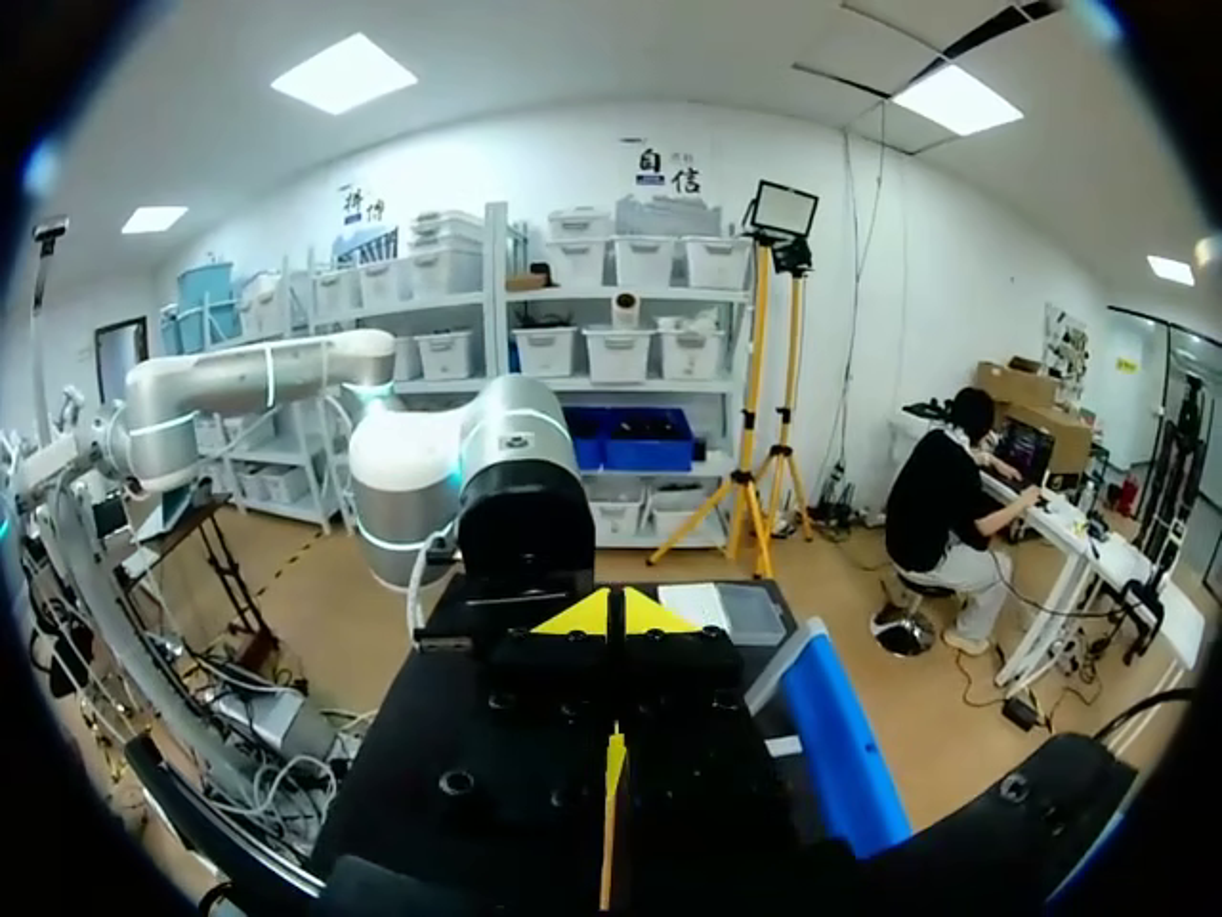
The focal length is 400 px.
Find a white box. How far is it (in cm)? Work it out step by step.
Pixel: (545, 348)
Edges: (518, 352), (573, 352)
Size in the image = 573 - 518 = 55 px
True size ~ 25.8 cm
Depth = focal length * true size / size in the image = 400 * 25.8 / 55 = 187.6 cm
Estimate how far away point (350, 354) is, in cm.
52.7
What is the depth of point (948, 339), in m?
2.093
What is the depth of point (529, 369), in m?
1.832
